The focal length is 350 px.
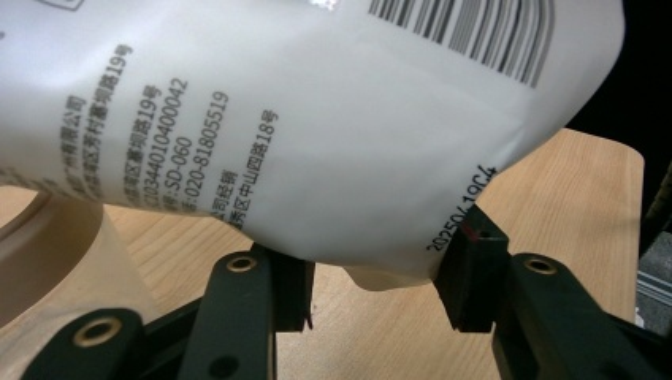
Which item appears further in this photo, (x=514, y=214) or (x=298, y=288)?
(x=514, y=214)

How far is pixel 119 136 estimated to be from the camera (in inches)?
2.02

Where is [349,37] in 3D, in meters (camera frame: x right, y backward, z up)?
(0.002, -0.054, 0.024)

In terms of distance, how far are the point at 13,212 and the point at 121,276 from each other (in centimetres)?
4.2

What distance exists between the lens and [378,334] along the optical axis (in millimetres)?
158

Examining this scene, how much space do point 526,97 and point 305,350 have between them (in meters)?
0.136

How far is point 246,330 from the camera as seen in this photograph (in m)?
0.051

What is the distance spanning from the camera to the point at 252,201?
0.200ft

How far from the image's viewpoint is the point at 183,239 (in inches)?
8.04

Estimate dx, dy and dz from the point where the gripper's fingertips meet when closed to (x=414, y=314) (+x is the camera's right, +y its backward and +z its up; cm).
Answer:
(2.8, -5.4, -5.3)

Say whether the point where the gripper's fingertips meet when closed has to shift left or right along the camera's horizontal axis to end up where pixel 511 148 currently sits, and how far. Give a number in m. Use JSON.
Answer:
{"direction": "right", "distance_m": 0.022}

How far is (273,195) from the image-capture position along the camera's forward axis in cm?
6.0

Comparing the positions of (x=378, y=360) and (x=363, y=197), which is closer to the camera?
(x=363, y=197)

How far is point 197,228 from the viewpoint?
8.37 inches

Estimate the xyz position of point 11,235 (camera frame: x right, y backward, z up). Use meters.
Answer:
(-0.073, -0.077, -0.010)

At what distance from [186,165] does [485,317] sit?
0.068 metres

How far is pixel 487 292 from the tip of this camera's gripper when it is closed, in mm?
49

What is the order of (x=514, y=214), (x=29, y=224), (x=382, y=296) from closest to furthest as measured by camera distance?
(x=29, y=224), (x=382, y=296), (x=514, y=214)

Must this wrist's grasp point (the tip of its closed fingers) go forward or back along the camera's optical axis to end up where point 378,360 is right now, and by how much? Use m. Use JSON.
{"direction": "forward", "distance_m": 0.036}

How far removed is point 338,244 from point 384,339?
0.109m

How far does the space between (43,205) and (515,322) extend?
0.368 feet

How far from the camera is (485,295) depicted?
0.073 m

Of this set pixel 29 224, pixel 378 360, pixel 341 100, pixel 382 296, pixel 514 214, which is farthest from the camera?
pixel 514 214

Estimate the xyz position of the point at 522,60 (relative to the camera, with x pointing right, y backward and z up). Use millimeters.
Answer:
(32, -58, 22)

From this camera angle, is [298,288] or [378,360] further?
[378,360]

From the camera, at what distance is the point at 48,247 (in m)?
0.083
